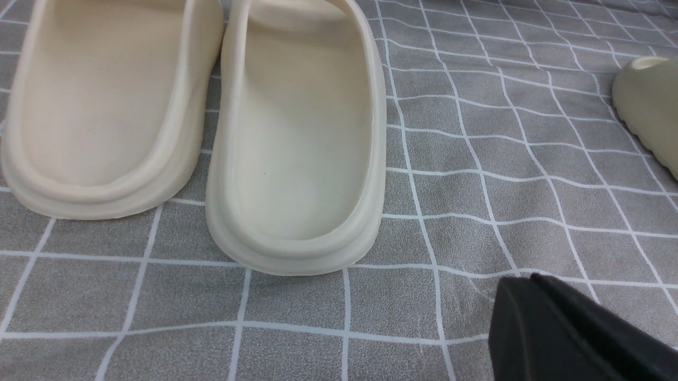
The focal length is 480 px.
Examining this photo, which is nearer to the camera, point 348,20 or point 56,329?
point 56,329

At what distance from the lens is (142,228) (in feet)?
0.778

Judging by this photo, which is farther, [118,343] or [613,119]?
[613,119]

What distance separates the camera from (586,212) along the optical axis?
31.2 cm

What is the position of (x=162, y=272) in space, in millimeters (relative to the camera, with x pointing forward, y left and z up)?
(222, 83, -35)

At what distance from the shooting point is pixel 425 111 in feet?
1.161

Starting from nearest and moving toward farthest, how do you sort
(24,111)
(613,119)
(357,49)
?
1. (24,111)
2. (357,49)
3. (613,119)

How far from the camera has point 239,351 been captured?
0.204 meters

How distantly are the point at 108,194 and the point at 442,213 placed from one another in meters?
0.179

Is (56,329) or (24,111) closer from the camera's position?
(56,329)

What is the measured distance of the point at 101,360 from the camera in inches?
7.48

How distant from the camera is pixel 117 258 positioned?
0.733 feet

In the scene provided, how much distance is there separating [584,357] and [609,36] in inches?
21.16

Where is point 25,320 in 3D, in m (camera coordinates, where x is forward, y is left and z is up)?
(0.195, 0.129, -0.051)

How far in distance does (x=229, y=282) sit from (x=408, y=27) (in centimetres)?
31.8

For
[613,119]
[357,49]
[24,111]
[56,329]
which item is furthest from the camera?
[613,119]

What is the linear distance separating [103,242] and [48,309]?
0.038 metres

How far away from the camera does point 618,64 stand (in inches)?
18.57

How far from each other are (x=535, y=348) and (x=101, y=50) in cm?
31.0

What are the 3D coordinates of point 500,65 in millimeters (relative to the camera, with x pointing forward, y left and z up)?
(427, -141, 116)

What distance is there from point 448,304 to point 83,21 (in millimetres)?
281

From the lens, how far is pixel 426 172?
311mm

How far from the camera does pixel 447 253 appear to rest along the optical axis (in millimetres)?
265
